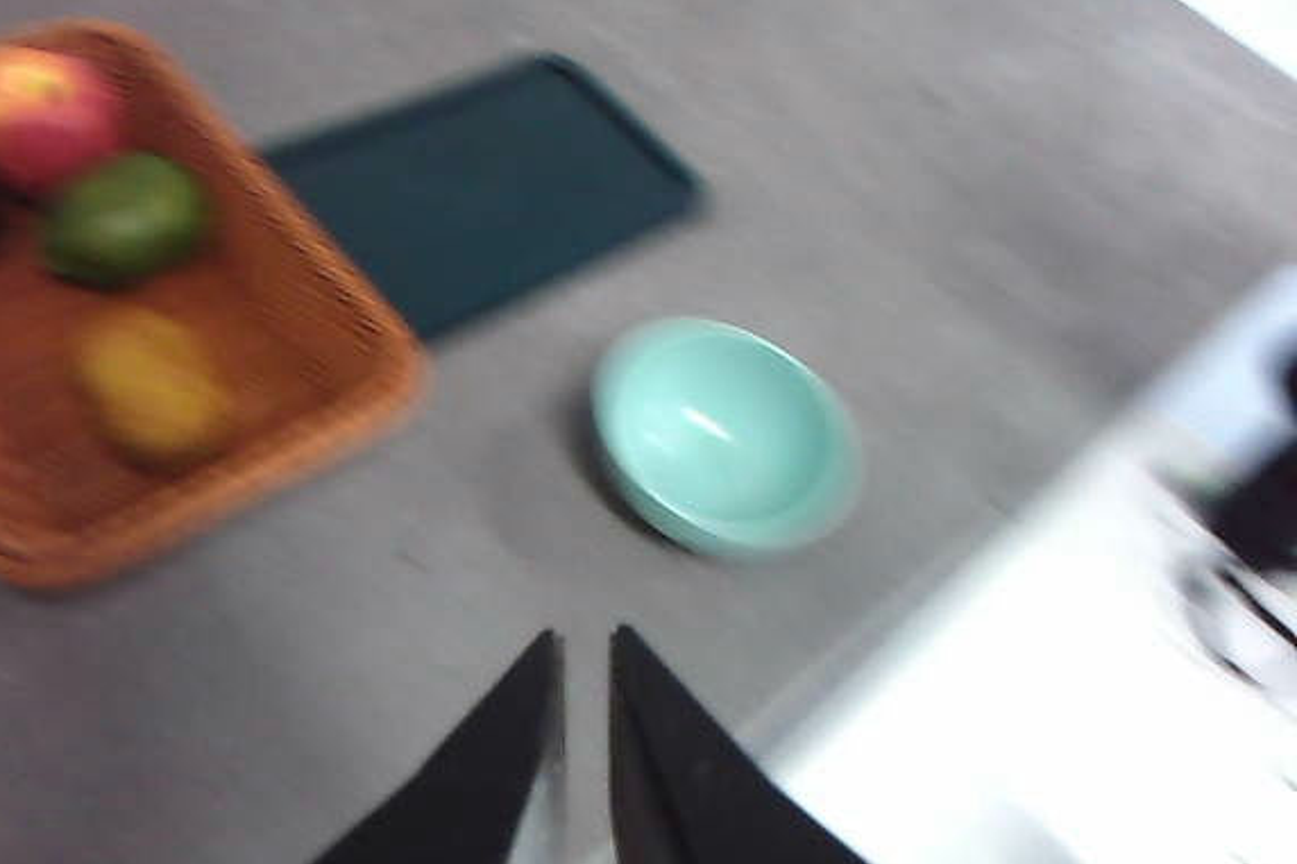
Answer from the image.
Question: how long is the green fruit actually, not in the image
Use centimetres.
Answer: about 7.7cm

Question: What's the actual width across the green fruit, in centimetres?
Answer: about 5.4cm

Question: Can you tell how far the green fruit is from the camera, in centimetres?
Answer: about 48.8cm

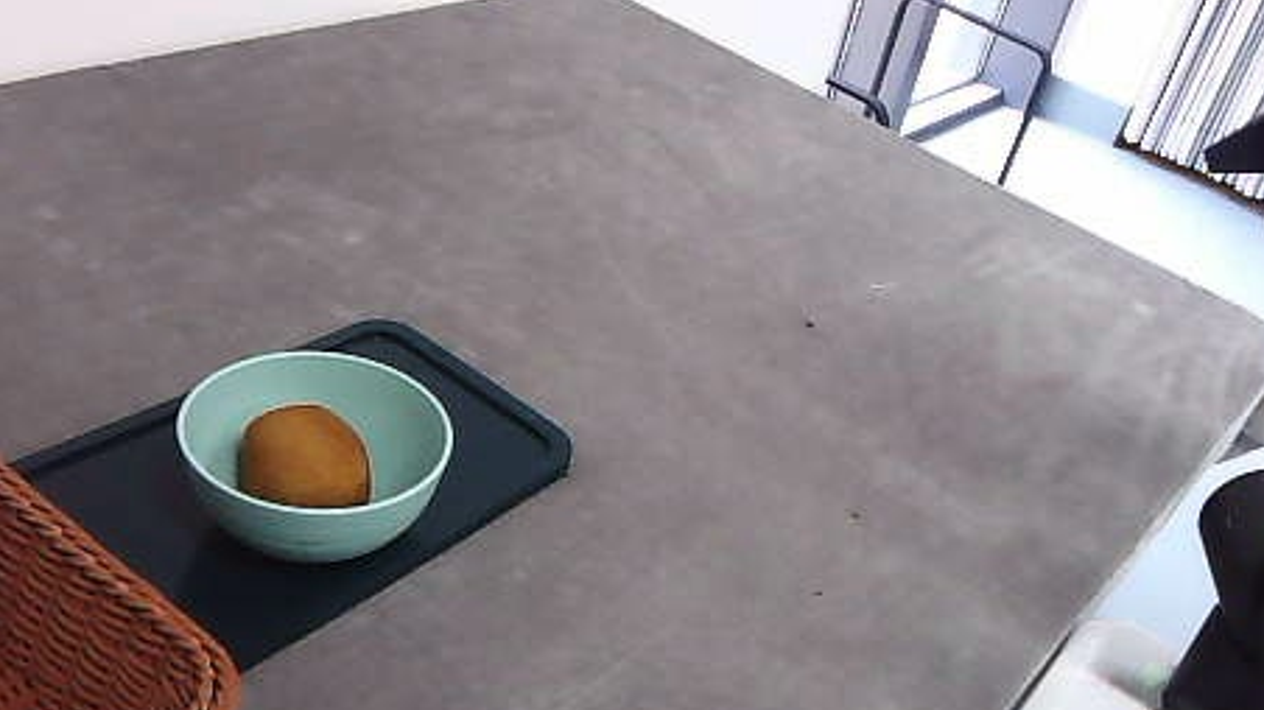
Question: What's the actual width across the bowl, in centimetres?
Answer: about 11.7cm

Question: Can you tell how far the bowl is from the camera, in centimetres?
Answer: about 63.0cm

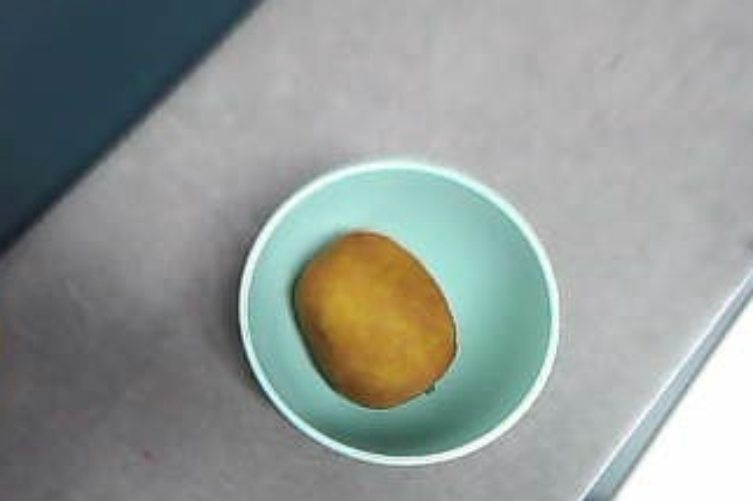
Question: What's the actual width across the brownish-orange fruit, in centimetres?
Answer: about 5.6cm

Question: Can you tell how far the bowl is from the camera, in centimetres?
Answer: about 43.2cm

